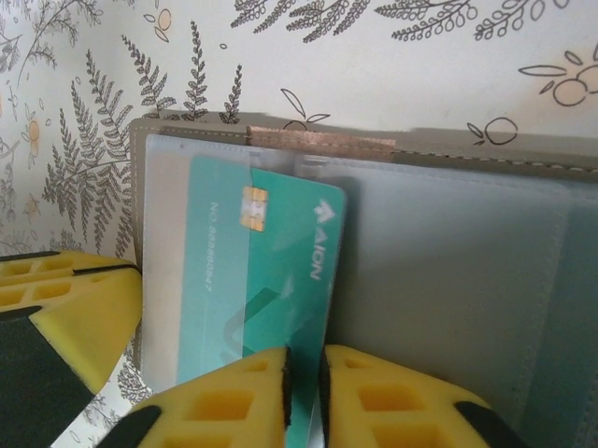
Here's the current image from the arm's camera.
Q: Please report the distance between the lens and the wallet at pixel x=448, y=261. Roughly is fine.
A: 3 in
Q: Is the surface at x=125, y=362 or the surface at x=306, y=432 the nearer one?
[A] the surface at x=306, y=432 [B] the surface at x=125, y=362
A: [A]
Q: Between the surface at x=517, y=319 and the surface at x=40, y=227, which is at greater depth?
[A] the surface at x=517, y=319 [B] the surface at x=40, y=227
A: [B]
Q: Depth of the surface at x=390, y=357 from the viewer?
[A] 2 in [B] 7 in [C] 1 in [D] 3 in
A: [D]
